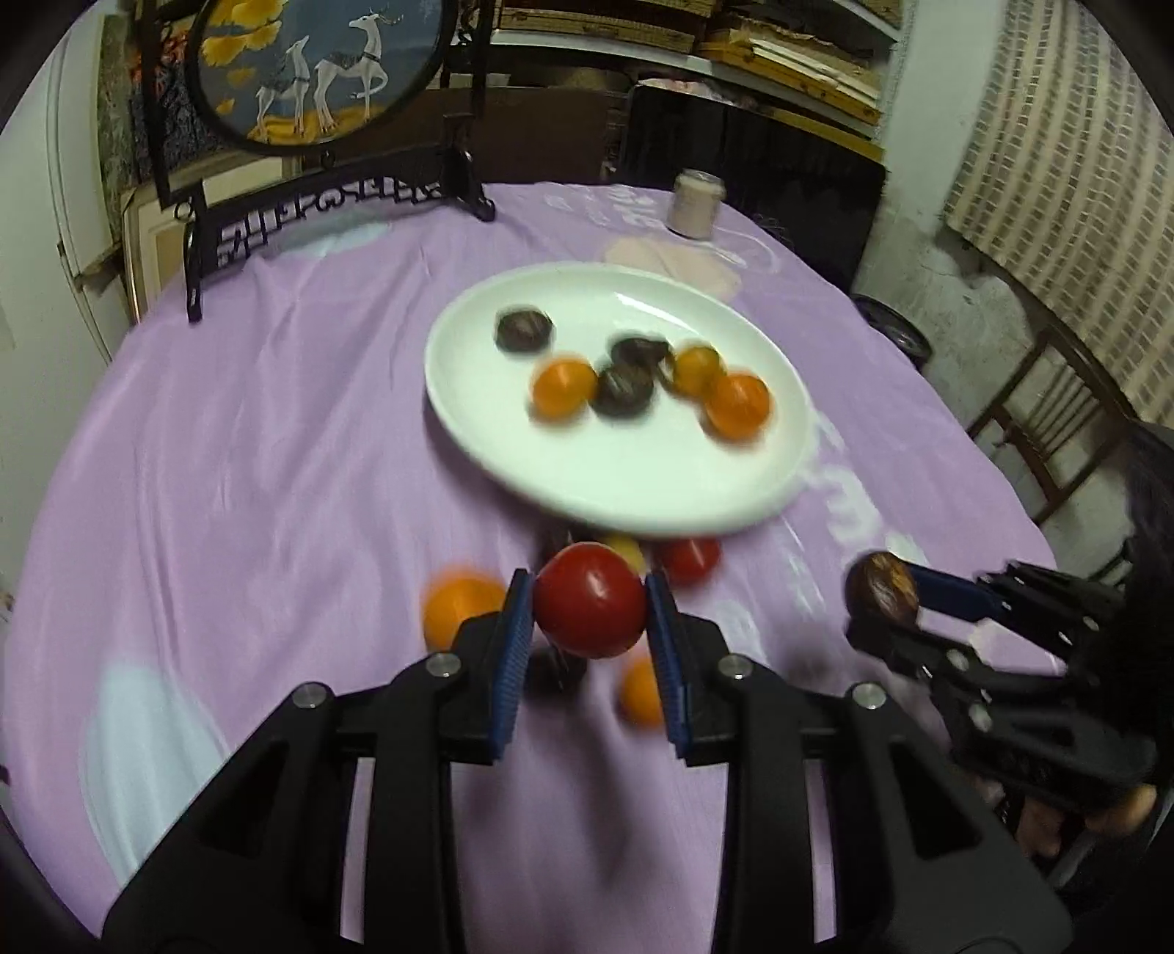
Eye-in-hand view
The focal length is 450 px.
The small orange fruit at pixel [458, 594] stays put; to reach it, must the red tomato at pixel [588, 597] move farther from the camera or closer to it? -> farther
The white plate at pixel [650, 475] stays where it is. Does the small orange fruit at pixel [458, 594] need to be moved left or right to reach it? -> right
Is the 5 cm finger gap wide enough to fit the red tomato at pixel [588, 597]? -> yep
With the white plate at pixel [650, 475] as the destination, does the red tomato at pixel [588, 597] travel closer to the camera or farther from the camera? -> farther
